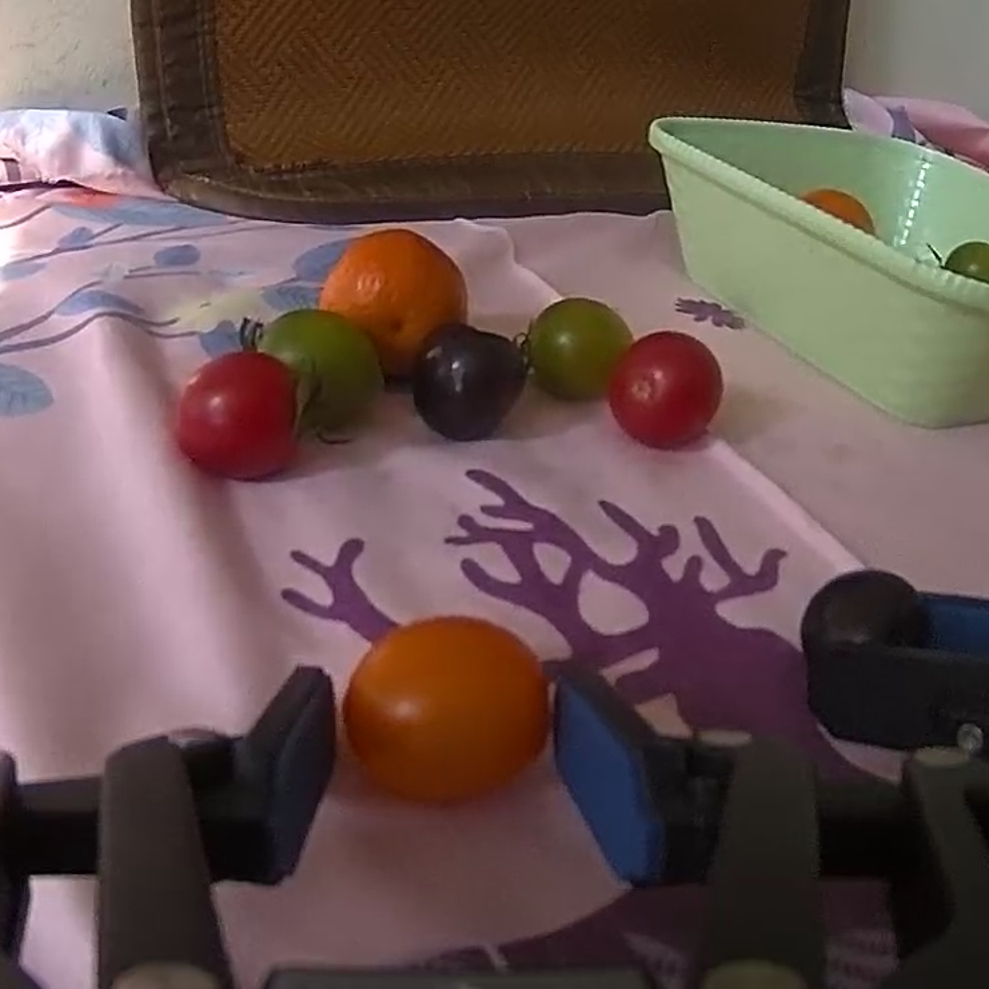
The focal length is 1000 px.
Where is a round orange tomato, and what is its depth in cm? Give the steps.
Pixel: (446, 702)
Opposite edges: (442, 618), (448, 801)
Size in pixels = √((448 - 442)² + (801 - 618)²) = 183 px
Physical size ≈ 2.8 cm
Distance from the camera = focal length × physical size / size in pixels = 1000 × 2.8 / 183 = 15.3 cm
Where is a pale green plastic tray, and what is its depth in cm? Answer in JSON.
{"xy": [942, 347], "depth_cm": 26.3}
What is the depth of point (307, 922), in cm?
13.4
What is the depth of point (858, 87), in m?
0.573
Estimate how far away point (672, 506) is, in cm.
23.5
